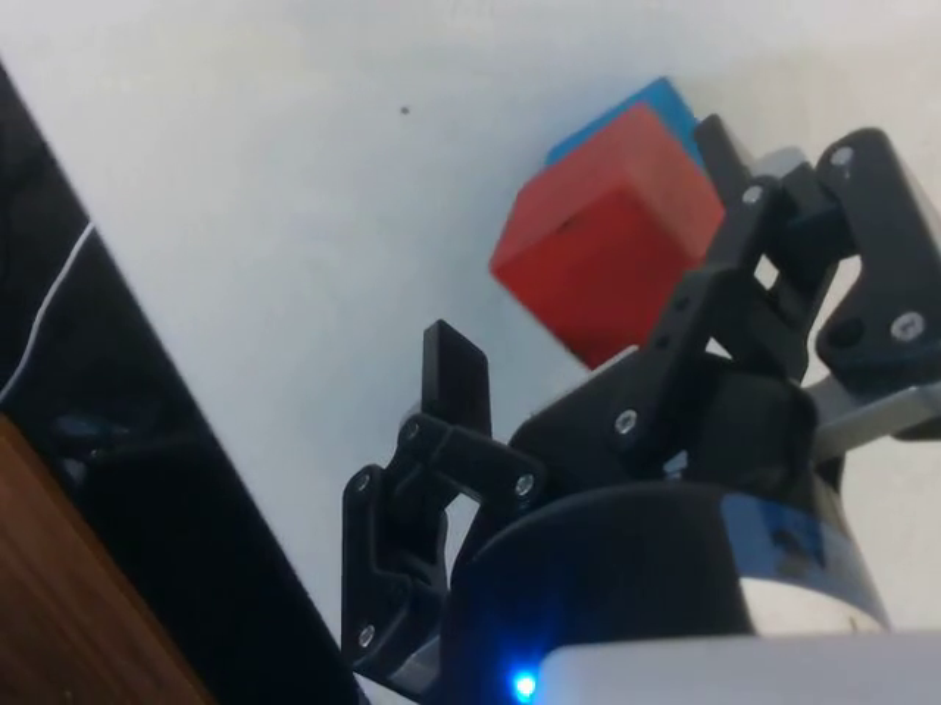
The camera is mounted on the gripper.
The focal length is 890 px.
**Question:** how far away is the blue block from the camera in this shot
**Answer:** 296 millimeters

